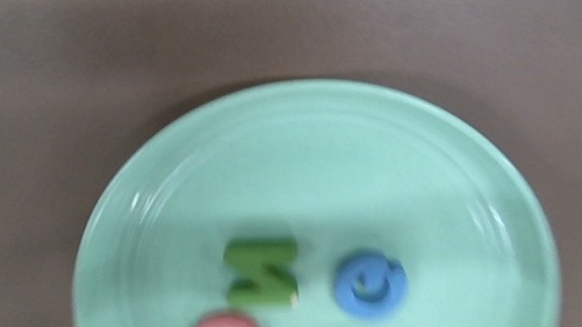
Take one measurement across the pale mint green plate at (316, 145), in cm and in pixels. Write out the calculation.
True span: about 19.4 cm
Edge pixels: (74, 283), (559, 283)
Span in pixels = 559 - 74 = 485 px
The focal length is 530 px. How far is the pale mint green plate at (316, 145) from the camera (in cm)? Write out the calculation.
Depth = focal length * true span / span in pixels = 530 * 19.4 / 485 = 21.2 cm
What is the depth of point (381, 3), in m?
0.203
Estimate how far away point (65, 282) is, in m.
0.238
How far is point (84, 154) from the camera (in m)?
0.220
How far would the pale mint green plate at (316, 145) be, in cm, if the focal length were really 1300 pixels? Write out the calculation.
Depth = focal length * true span / span in pixels = 1300 * 19.4 / 485 = 52.0 cm
